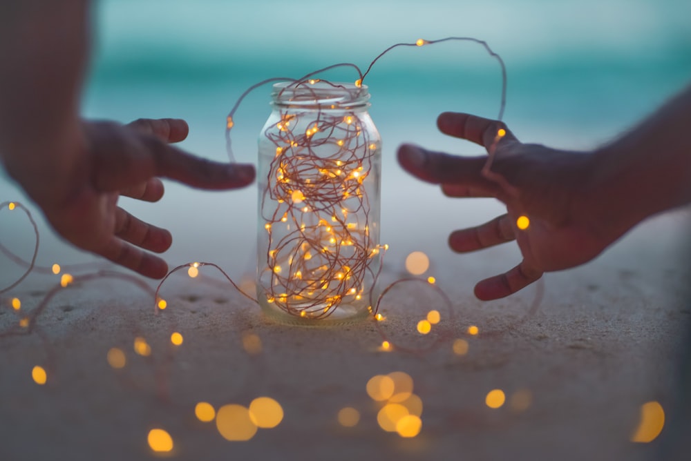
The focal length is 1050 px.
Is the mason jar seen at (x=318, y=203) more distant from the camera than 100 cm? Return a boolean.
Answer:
false
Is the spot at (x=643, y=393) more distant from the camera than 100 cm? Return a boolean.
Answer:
false
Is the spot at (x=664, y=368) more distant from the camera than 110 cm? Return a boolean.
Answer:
false
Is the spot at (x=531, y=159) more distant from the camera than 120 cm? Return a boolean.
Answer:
false
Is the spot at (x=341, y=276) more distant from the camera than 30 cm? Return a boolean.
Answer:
true
